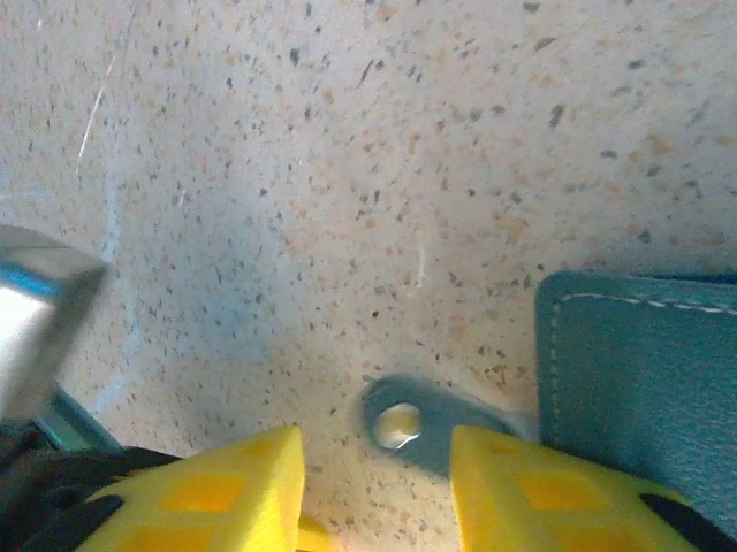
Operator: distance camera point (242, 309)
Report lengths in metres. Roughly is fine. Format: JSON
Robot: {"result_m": 0.16}
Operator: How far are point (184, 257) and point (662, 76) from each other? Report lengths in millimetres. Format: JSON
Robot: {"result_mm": 154}
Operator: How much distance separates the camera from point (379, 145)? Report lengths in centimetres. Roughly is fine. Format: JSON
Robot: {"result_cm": 11}
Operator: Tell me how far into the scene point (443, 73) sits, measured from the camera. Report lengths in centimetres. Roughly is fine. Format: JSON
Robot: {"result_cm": 10}
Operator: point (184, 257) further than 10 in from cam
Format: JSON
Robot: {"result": false}
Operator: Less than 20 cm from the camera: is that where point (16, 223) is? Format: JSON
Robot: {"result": false}
